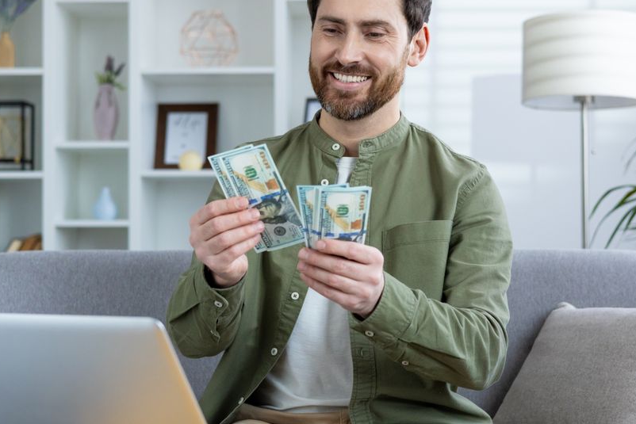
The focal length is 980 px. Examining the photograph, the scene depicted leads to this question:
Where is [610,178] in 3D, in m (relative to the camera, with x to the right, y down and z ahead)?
(1.19, -0.14, 3.99)

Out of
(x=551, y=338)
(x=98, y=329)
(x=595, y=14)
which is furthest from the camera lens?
(x=595, y=14)

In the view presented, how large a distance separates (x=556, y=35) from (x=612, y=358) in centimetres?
141

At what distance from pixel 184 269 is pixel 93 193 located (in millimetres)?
2298

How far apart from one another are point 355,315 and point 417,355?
13cm

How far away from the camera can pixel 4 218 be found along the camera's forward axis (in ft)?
14.4

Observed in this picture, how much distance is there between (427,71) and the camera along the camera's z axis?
405 cm

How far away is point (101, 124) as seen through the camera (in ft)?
13.7

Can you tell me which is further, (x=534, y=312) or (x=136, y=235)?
(x=136, y=235)

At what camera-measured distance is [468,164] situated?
1799mm

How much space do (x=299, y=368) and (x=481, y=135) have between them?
250 centimetres

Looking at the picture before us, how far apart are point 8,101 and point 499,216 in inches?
117

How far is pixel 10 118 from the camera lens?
4.24 metres

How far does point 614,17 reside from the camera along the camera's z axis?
307cm

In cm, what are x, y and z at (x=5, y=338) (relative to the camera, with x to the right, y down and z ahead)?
(-32, 13, 100)

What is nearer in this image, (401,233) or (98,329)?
(98,329)

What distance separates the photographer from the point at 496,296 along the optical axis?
1.63 metres

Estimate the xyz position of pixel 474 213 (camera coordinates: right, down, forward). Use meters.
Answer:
(0.27, 0.00, 1.72)

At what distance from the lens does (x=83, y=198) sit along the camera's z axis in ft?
14.4

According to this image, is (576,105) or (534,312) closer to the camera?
(534,312)

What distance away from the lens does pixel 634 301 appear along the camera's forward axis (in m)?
2.23

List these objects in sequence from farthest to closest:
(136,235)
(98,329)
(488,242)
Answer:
1. (136,235)
2. (488,242)
3. (98,329)

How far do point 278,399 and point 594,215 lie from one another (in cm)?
259
